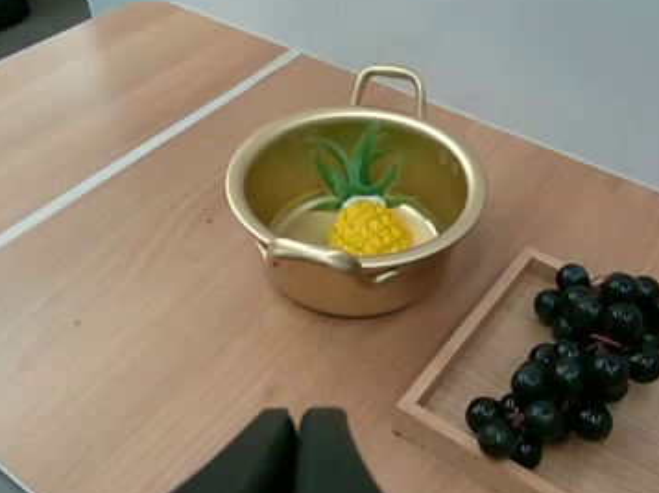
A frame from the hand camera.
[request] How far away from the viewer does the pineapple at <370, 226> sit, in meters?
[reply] Somewhere near 0.446 m.
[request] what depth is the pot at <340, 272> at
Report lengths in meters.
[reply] Roughly 0.418 m from the viewpoint.
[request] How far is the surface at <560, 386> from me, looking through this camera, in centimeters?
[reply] It's 36.5 cm away.
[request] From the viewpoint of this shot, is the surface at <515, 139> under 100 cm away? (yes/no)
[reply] Yes
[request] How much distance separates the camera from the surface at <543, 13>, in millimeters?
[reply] 533 mm from the camera.
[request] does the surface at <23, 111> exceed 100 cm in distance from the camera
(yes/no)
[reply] No
